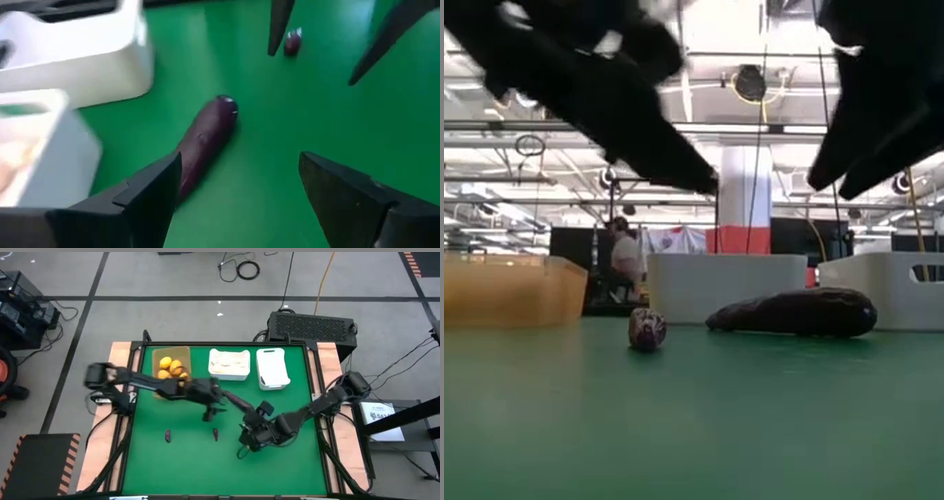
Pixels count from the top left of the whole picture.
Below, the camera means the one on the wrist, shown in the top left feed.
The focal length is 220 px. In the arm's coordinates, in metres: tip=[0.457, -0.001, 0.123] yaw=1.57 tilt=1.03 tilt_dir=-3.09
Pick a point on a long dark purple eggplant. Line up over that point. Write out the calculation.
Long dark purple eggplant: pixel (205, 138)
Where the gripper would land: (245, 231)
Gap right in the image ~ -0.033 m
Gap up in the image ~ 0.077 m
Image right, in the arm's axes = (cos(yaw), sin(yaw)) = (cos(1.57), sin(1.57)) = (0.001, 1.000)
Image up, in the arm's axes = (-sin(yaw), cos(yaw)) = (-1.000, 0.001)
Move = gap right * image right + gap up * image up = -0.033 * (0.001, 1.000) + 0.077 * (-1.000, 0.001) = (-0.077, -0.033) m
Target = tip + move = (0.457, -0.001) + (-0.077, -0.033) = (0.380, -0.034) m
Distance to move = sqrt((-0.077)**2 + (-0.033)**2) = 0.084 m
Lined up already (within 0.02 m)? 0.084 >= 0.02, so no
